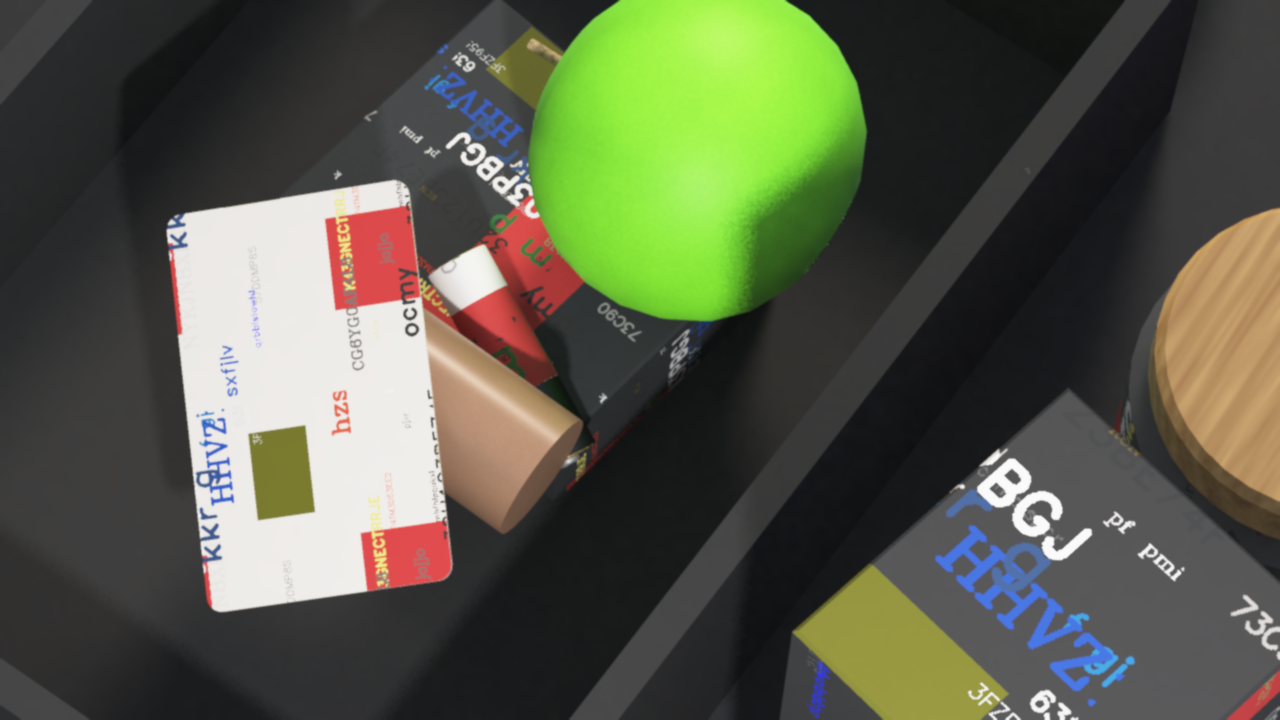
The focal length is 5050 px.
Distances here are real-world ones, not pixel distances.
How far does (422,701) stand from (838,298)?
13.8 cm

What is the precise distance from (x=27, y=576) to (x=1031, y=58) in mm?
267

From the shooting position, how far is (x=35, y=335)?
115.1cm

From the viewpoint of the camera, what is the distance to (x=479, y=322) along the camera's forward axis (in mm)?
1097

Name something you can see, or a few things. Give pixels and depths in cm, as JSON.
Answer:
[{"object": "card", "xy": [309, 397], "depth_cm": 107.2}]

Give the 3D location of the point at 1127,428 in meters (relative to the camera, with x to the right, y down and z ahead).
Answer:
(0.104, 0.015, 1.072)

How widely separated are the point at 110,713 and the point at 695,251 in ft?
0.551

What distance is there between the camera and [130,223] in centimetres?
116.5

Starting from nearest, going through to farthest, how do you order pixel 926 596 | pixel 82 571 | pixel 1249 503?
1. pixel 926 596
2. pixel 1249 503
3. pixel 82 571

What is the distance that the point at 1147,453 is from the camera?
1.062 meters

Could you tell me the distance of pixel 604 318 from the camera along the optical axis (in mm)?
1124

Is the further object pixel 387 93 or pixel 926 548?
pixel 387 93

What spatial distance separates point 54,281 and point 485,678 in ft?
0.458

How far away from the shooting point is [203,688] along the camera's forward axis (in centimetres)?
111.4

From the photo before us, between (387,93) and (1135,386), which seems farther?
(387,93)

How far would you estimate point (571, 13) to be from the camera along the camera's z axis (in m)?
1.193

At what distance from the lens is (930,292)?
3.549ft

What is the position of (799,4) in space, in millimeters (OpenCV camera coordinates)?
(38, -84, 1196)
